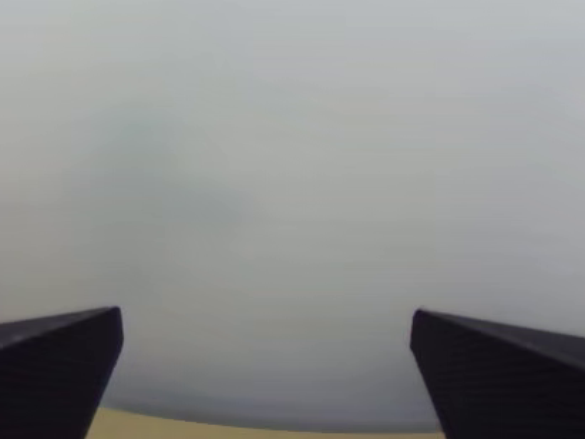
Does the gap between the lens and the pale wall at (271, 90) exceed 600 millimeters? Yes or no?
no
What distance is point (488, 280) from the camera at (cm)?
56.9 centimeters
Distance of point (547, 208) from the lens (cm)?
51.8 centimeters
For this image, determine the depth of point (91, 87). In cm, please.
42.9 centimeters
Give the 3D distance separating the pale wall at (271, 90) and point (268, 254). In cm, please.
18.5 centimeters
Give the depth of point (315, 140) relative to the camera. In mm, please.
469 millimeters
